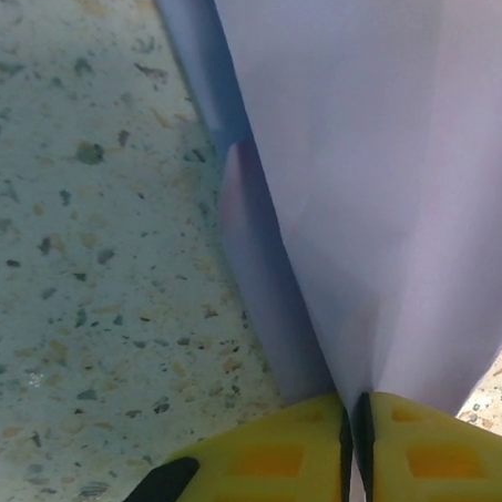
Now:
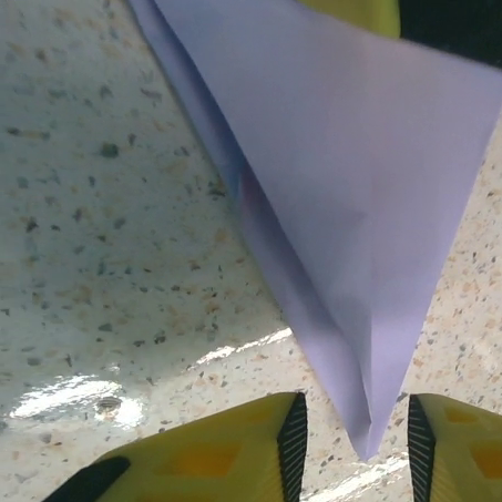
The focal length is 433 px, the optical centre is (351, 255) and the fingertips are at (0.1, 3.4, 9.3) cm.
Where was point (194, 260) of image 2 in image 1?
[209, 305]
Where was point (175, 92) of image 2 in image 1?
[186, 69]
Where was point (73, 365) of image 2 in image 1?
[43, 444]
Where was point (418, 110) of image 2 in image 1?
out of view
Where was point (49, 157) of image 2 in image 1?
[1, 163]
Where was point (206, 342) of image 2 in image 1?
[224, 410]
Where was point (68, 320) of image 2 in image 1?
[34, 388]
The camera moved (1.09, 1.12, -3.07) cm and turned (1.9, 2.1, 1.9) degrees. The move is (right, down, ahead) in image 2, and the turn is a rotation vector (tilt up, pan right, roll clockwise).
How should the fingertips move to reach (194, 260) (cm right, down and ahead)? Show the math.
Same point in image 1: (209, 305)
Lens distortion: small
Corrected for the turn = (209, 305) rotated by (-1.9, -2.1, -1.9) degrees = (193, 325)
Disparity in y = 325 - 260 = 65 px
Pixels from centre = 325 - 255 = 70 px
Depth = (focal length · move down - pixels from centre · move ahead) / disparity = (433 · 1.12 - 70 · (-3.07)) / 65 = (484.96 - (-214.9)) / 65 = 699.86 / 65 = 10.8 cm
Right of the camera = (x - centre x) · depth / focal length = (194 - 351) · 10.8 / 433 = -3.9 cm
Down from the camera = (y - centre y) · depth / focal length = (260 - 255) · 10.8 / 433 = 0.1 cm
Offset = (right, down, depth) - fingertips = (-3.9, 0.1, 10.8) - (0.1, 3.4, 9.3) = (-4.0, -3.3, 1.5) cm
Would the fingertips close on that exact spot? no
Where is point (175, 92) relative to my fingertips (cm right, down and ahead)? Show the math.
Same point in image 1: (186, 69)
Lens distortion: small
Corrected for the turn = (186, 69) rotated by (-1.9, -2.1, -1.9) degrees = (164, 89)
Disparity in x = 164 - 175 = -11 px
Pixels from centre = 164 - 351 = -187 px
Depth = (focal length · move right - pixels from centre · move ahead) / disparity = (433 · 1.09 - (-187) · (-3.07)) / (-11) = (471.97 - 574.09) / (-11) = -102.12 / (-11) = 9.3 cm
Right of the camera = (x - centre x) · depth / focal length = (175 - 351) · 9.3 / 433 = -3.8 cm
Down from the camera = (y - centre y) · depth / focal length = (92 - 255) · 9.3 / 433 = -3.5 cm
Offset = (right, down, depth) - fingertips = (-3.8, -3.5, 9.3) - (0.1, 3.4, 9.3) = (-3.9, -6.9, 0.0) cm
Would the fingertips close on that exact spot? no
